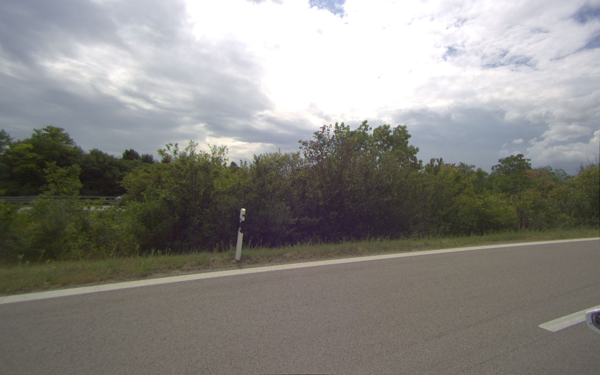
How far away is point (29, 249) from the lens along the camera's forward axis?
33.7 ft

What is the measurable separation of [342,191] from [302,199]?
178cm

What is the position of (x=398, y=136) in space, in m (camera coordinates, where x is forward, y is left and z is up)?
(22.81, -7.11, 3.82)

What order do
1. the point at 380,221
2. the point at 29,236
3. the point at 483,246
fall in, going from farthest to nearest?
1. the point at 380,221
2. the point at 29,236
3. the point at 483,246

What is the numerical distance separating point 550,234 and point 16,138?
70.7 m

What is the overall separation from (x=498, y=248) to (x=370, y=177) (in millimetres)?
8493

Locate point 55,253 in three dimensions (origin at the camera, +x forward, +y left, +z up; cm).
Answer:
(1027, 823, -204)

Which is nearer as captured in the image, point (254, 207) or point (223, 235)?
point (254, 207)

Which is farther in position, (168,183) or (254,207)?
(168,183)

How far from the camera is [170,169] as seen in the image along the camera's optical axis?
12.9m

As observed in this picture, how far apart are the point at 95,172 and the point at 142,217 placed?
5501 cm

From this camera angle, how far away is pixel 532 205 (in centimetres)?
2148

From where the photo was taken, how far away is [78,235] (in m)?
11.8

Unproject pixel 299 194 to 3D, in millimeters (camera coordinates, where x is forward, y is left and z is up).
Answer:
(13452, 135, -206)

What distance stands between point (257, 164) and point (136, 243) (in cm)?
769

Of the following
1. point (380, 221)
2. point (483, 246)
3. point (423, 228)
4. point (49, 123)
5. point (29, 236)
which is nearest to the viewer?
point (483, 246)

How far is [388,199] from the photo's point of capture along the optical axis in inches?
562

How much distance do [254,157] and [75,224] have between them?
8457mm

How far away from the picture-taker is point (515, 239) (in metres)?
9.73

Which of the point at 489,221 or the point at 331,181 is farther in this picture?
the point at 489,221

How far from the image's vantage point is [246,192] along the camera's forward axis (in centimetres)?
1132

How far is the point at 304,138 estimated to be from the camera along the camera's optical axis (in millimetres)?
13957

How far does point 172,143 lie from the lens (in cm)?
1414
